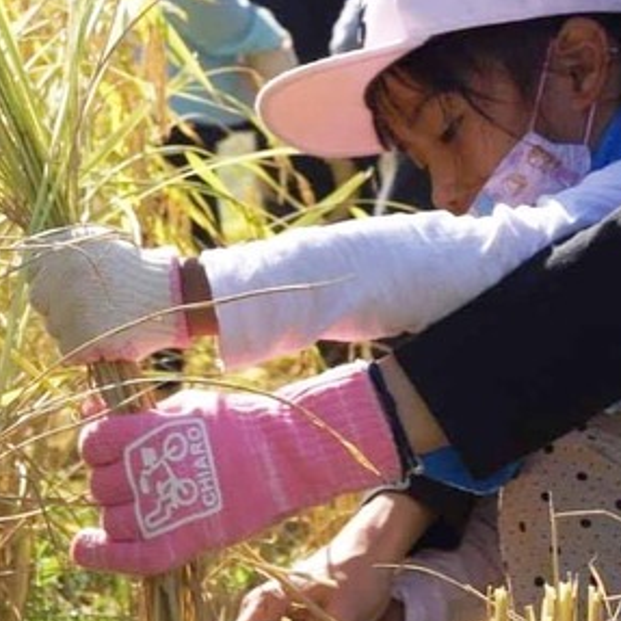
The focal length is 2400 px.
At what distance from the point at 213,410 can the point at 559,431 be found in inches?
11.2

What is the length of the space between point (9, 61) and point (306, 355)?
4.48ft

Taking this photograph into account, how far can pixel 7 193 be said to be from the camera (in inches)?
81.1

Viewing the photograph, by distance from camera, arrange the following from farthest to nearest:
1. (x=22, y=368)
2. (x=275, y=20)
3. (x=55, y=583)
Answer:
(x=275, y=20)
(x=55, y=583)
(x=22, y=368)

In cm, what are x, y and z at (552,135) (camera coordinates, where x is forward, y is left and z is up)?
(225, -23, 16)

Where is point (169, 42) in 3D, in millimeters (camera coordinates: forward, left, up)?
(2962, 174, 332)

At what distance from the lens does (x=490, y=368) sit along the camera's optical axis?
6.41 ft

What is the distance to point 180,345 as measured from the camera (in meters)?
2.02

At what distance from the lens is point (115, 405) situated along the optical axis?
2.00 m

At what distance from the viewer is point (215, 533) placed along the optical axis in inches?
78.0

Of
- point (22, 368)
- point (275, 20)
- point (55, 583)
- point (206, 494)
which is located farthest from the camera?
point (275, 20)

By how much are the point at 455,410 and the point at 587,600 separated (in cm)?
19

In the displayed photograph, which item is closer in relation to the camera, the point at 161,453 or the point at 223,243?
the point at 161,453

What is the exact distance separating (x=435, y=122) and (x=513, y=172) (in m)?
0.11

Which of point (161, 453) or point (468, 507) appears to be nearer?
point (161, 453)

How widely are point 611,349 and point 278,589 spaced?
44 cm

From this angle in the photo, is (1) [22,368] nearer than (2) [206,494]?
No

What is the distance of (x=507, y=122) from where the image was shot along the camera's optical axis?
88.5 inches

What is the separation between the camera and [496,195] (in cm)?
223

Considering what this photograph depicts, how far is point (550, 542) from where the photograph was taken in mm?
2046

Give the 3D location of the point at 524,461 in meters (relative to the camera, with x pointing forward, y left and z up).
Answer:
(2.09, -0.19, -0.13)

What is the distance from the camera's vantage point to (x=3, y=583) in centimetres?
239

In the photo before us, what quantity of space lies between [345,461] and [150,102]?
858 millimetres
